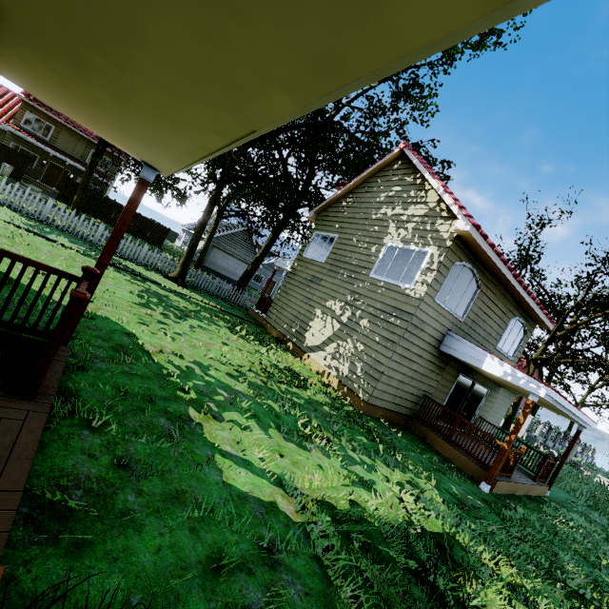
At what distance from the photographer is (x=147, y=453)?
10.9 ft

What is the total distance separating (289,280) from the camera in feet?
50.2

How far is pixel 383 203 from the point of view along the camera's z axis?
12172 millimetres

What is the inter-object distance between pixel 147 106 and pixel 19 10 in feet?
2.00

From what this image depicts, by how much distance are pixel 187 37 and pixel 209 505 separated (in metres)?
3.57

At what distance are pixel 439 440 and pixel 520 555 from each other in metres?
4.14

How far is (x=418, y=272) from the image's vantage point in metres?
9.62

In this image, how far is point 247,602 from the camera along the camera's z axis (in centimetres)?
236

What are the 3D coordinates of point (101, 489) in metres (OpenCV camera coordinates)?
(-1.77, 1.61, 2.65)

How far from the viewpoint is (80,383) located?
387cm

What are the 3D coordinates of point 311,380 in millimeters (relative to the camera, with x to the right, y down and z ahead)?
(220, 2335, 9398)

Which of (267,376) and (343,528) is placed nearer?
(343,528)

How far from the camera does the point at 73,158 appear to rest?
93.1 ft

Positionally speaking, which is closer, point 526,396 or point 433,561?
point 433,561

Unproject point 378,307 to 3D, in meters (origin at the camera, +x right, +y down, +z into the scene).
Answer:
(2.49, 0.11, 10.27)

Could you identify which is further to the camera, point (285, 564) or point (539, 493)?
point (539, 493)

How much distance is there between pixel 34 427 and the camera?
2408 millimetres

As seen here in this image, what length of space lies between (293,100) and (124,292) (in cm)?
934

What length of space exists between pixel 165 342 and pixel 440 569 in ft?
20.2

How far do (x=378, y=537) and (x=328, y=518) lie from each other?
736mm

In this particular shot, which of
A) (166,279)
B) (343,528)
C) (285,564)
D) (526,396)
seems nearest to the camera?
(285,564)

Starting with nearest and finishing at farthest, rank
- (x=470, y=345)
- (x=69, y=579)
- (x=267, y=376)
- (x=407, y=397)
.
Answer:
(x=69, y=579) → (x=267, y=376) → (x=470, y=345) → (x=407, y=397)

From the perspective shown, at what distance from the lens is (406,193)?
11352 millimetres
